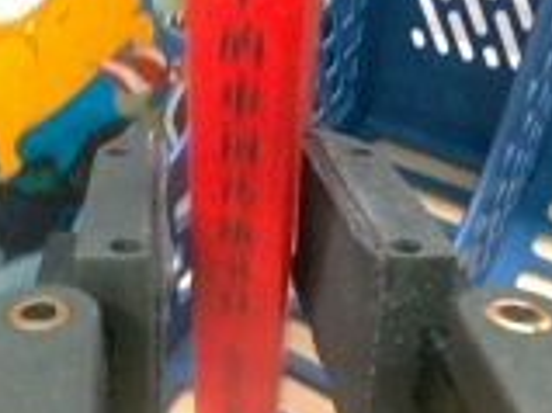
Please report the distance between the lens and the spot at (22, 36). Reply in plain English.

The z-distance from the camera to the spot at (22, 36) is 23.2 centimeters.

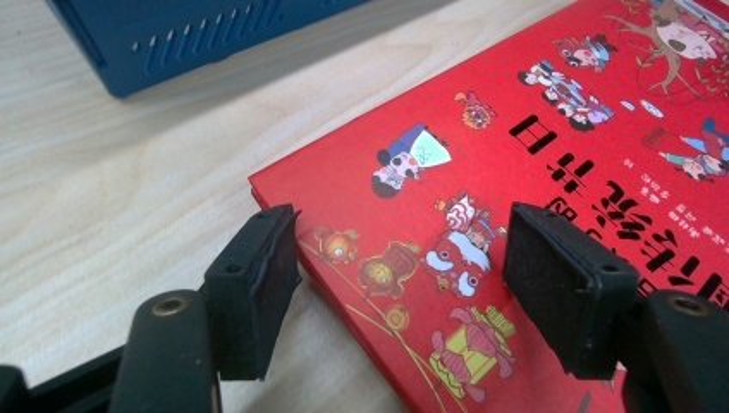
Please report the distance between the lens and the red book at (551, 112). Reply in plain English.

The z-distance from the camera to the red book at (551, 112) is 12.6 centimeters.

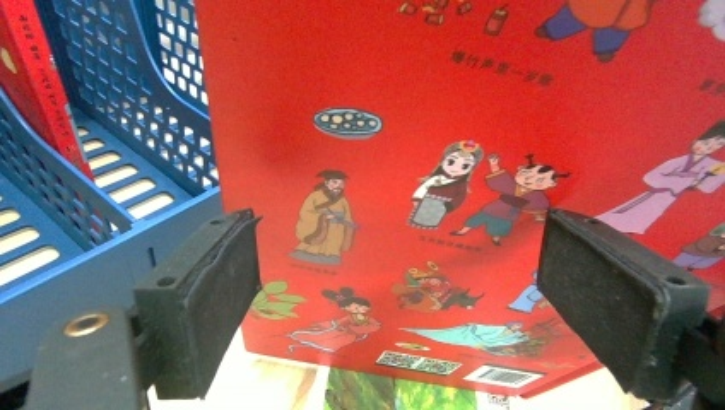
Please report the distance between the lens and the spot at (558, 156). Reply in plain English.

The z-distance from the camera to the spot at (558, 156) is 9.0 centimeters.

